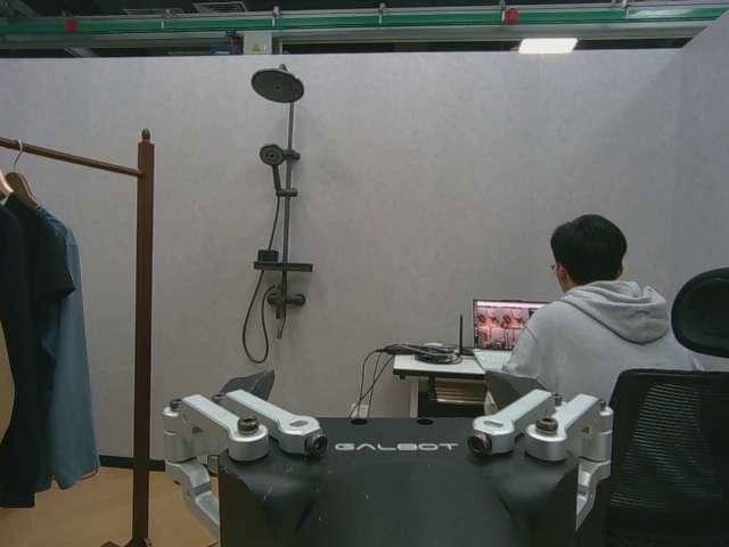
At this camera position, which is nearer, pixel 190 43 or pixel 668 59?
pixel 668 59

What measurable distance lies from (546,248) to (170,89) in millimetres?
2066

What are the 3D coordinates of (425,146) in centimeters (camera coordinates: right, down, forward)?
(31.9, -63.8, 218.2)

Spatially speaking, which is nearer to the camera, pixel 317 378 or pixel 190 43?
pixel 317 378

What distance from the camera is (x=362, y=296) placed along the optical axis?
222.5 cm

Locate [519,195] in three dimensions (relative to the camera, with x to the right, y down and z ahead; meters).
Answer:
(0.766, -0.390, 2.137)

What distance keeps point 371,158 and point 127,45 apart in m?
3.149

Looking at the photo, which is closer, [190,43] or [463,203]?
[463,203]

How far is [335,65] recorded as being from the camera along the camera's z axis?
7.294ft

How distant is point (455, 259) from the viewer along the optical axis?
2175 millimetres

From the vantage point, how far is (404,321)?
2205 mm

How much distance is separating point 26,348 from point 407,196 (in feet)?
5.453

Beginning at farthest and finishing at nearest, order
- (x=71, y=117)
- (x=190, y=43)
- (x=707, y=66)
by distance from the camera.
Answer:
(x=190, y=43) → (x=71, y=117) → (x=707, y=66)

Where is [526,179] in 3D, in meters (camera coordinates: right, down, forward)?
(0.798, -0.466, 2.132)

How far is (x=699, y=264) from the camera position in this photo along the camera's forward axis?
73.49 inches

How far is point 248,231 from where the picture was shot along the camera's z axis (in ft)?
7.483

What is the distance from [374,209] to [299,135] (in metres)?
0.537

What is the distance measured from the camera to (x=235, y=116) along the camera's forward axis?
228.1 centimetres

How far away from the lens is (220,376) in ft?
7.531

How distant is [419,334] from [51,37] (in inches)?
168.63

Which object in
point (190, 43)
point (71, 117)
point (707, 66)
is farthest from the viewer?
point (190, 43)

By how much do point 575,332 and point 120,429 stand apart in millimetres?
2319

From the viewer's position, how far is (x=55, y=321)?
40.55 inches
